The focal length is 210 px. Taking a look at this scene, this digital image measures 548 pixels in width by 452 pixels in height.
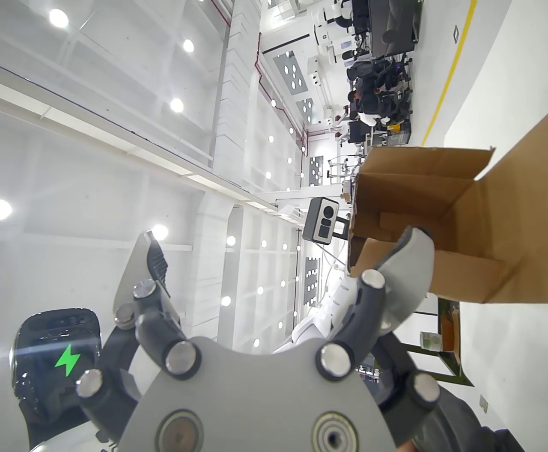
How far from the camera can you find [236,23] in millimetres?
4359

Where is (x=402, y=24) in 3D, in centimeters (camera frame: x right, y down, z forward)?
(156.3, -220.3, 204.1)

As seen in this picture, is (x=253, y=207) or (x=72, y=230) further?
(x=253, y=207)

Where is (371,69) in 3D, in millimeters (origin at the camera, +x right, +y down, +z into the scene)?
(1482, -2076, 2644)

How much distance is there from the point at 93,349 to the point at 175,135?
420.9 cm

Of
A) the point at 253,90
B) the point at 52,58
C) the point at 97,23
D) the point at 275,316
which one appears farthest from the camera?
the point at 275,316

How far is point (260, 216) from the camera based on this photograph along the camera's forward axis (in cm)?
542.8

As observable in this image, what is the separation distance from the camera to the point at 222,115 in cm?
430.3

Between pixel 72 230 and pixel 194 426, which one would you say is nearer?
pixel 194 426

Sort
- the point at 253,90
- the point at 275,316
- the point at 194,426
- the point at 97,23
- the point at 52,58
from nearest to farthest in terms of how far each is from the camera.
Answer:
the point at 194,426 → the point at 52,58 → the point at 97,23 → the point at 253,90 → the point at 275,316

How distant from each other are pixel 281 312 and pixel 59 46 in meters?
7.133

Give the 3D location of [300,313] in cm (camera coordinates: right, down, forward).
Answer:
(110.9, 290.0, 626.3)

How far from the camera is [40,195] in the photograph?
2677 mm

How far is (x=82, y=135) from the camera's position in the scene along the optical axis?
2897 millimetres

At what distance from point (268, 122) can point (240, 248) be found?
347.6 cm

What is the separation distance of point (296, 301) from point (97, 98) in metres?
6.703

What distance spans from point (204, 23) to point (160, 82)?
1.963 metres

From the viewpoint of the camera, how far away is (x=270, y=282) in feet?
18.796

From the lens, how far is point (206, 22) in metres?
4.233

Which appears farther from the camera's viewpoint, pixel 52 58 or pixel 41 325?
pixel 52 58

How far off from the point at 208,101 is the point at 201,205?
229.6 centimetres

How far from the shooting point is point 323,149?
19.192 ft

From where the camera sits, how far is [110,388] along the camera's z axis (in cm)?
6.1
